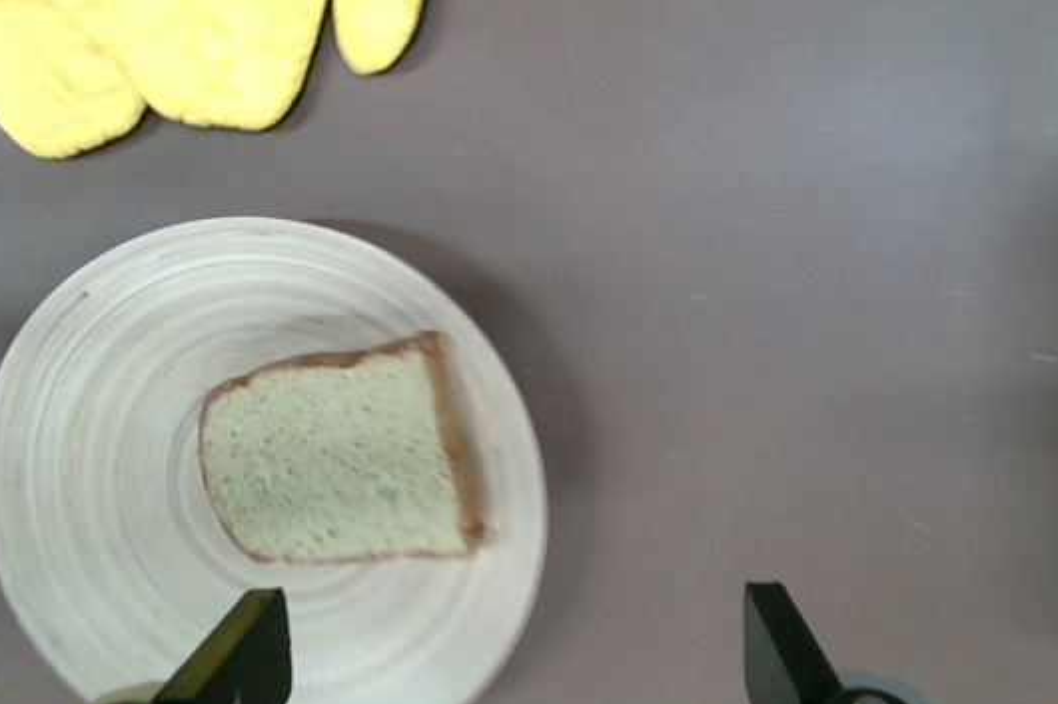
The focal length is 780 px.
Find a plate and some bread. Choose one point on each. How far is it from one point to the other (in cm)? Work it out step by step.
Plate: pixel (120, 569), depth: about 42.7 cm
Bread: pixel (334, 459), depth: about 39.6 cm
Difference across the image: about 14.6 cm
Depth difference = 42.7 - 39.6 = 3.1 cm
Straight-line distance = sqrt(difference across the image^2 + depth difference^2) = sqrt(14.6^2 + 3.1^2) = 14.9 cm
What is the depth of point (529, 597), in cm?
39.1
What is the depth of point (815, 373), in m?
0.404
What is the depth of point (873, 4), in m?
0.378
